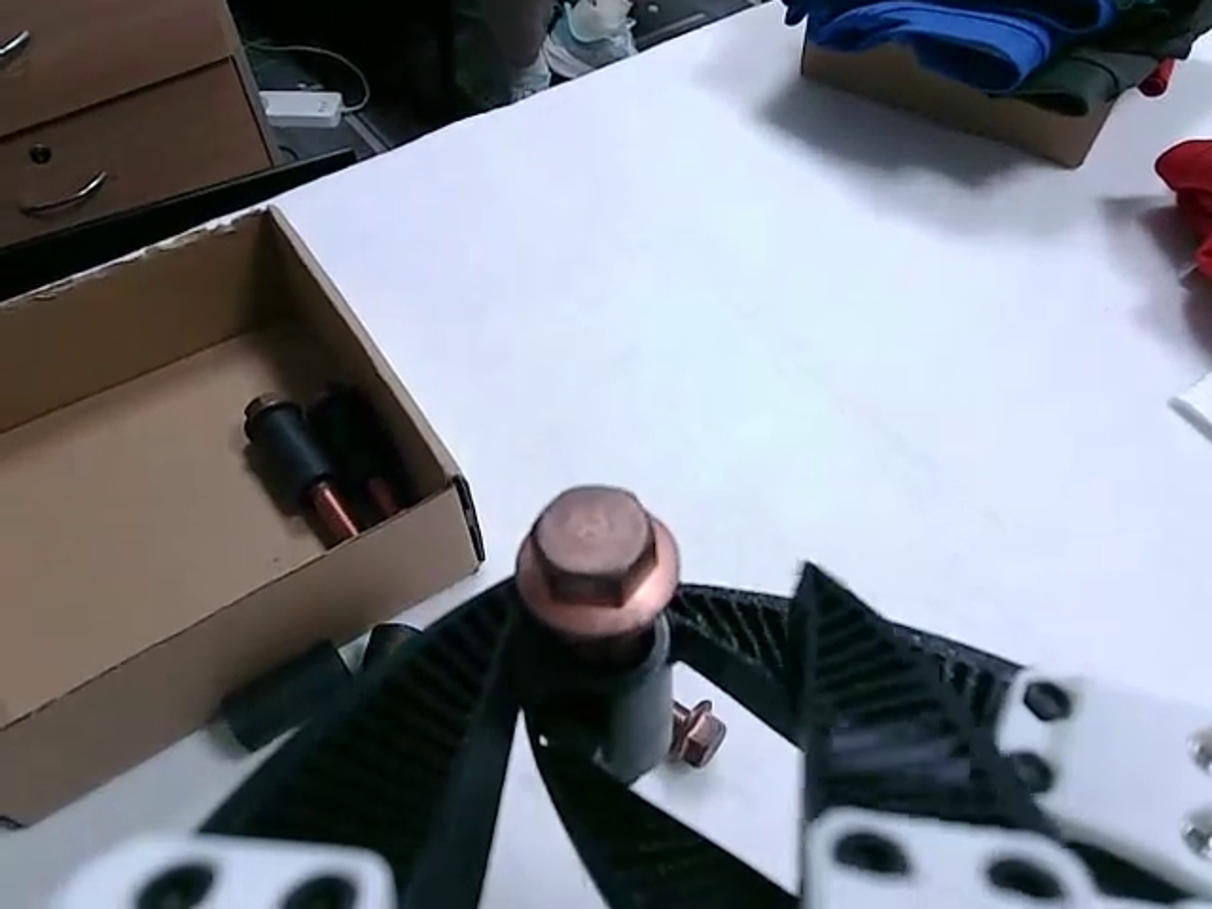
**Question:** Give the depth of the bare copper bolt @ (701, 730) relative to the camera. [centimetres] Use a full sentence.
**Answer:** The distance from the camera to the bare copper bolt @ (701, 730) is 24.3 cm.

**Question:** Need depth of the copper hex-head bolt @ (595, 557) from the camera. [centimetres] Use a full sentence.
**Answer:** The camera is separated from the copper hex-head bolt @ (595, 557) by 11.0 cm.

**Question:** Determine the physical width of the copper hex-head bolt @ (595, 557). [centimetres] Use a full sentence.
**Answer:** The real width of the copper hex-head bolt @ (595, 557) is roughly 2.1 cm.

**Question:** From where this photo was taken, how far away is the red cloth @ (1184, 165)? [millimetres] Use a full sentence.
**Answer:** In camera coordinates, the red cloth @ (1184, 165) has a depth of 369 mm.

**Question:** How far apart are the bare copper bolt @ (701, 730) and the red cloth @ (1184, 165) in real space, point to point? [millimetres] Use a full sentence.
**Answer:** In the real scene, the bare copper bolt @ (701, 730) and the red cloth @ (1184, 165) are separated by 327 mm, point to point.

